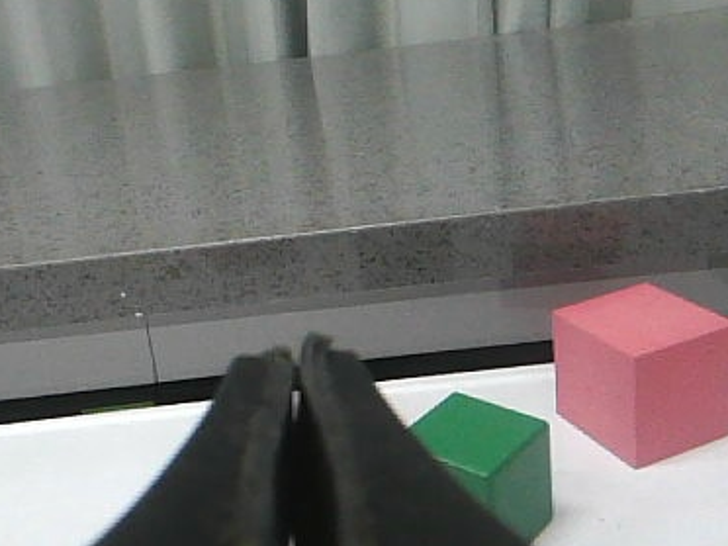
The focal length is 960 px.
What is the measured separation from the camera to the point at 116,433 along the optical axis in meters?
0.542

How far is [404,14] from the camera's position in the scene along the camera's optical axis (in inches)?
42.29

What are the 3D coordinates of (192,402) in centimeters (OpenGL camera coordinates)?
(-10.2, -7.7, -57.5)

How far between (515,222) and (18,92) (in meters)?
0.741

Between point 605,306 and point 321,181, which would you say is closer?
point 605,306

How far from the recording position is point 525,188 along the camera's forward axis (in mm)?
566

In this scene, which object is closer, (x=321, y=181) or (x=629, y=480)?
(x=629, y=480)

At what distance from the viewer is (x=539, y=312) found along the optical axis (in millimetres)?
565

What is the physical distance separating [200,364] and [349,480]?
488mm

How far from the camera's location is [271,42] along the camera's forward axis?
1061 millimetres

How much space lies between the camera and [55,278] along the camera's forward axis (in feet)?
1.733

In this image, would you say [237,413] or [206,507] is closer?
[206,507]

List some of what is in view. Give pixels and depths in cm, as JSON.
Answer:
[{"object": "green cube", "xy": [488, 456], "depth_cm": 40.4}]

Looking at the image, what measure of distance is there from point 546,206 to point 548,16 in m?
0.620

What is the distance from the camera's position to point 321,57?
106.7 centimetres

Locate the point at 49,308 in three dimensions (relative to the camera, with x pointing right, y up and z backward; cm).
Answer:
(-17.7, -2.0, -53.5)

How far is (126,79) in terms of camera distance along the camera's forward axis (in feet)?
3.543

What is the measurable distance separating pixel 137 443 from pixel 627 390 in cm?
25.7
